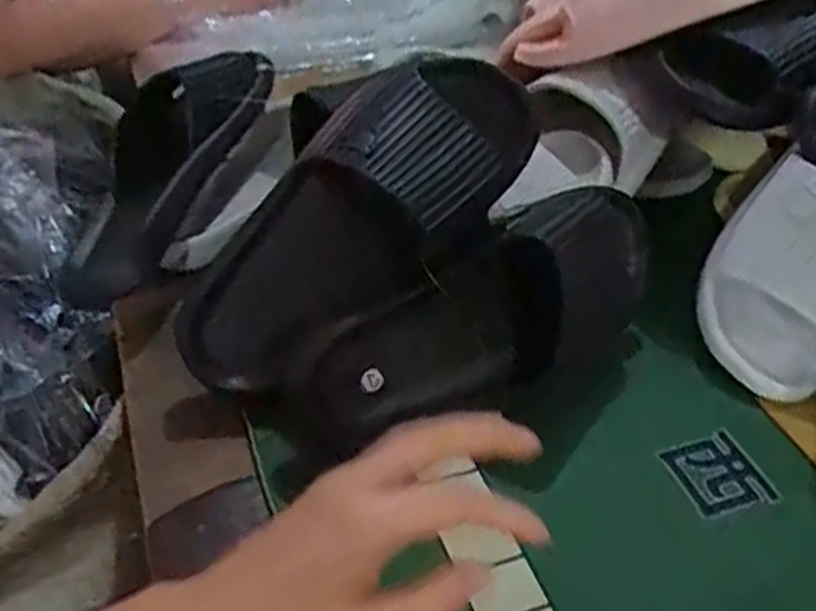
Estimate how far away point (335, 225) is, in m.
0.469
